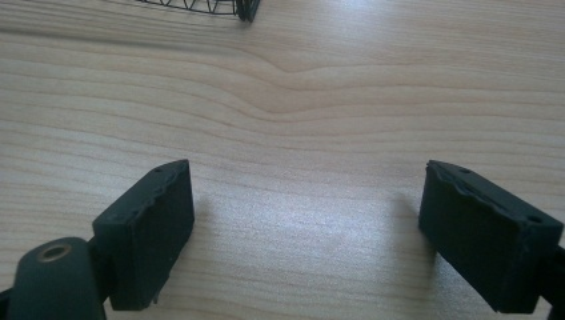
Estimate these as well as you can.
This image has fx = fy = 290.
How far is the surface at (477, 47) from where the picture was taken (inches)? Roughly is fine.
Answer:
6 inches
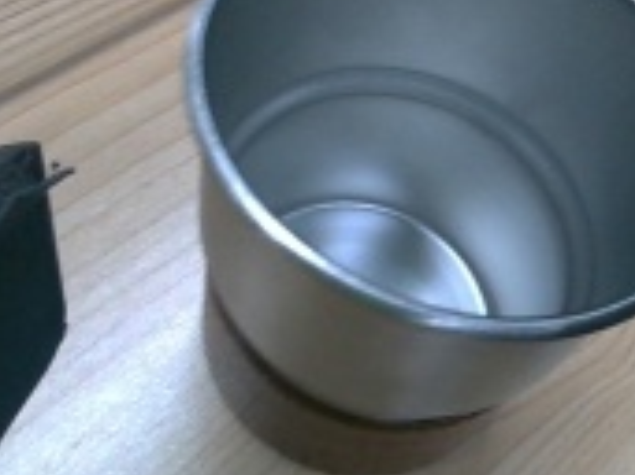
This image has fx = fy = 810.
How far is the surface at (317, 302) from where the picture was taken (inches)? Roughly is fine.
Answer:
4 inches
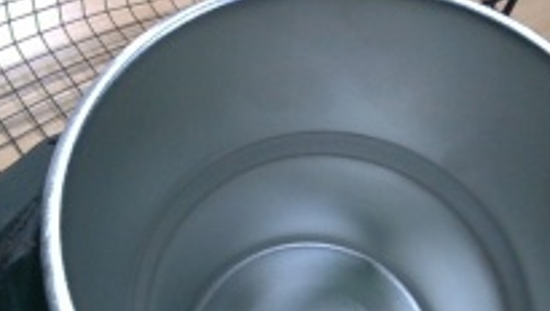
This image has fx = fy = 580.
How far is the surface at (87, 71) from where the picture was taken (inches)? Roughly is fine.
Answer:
12 inches
